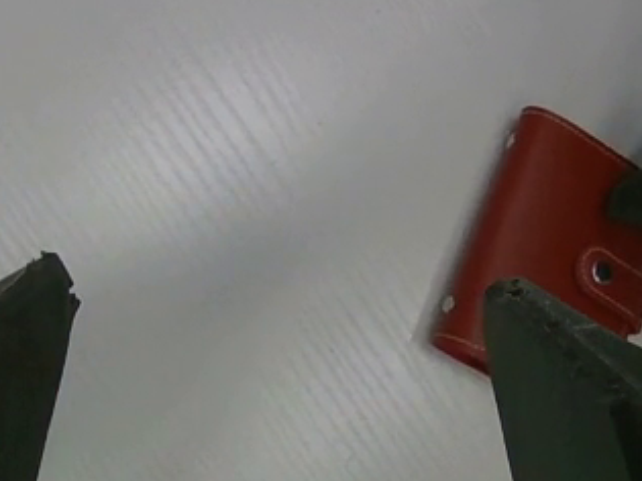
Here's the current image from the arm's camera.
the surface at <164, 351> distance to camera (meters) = 0.27
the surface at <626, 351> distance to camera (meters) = 0.11
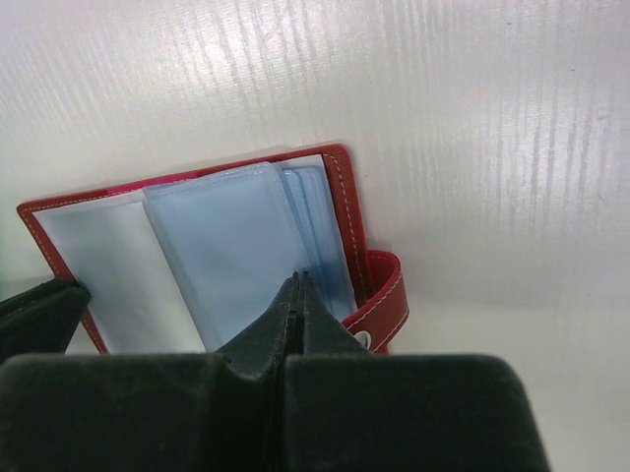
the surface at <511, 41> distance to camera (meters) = 0.11
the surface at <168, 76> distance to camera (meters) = 0.14
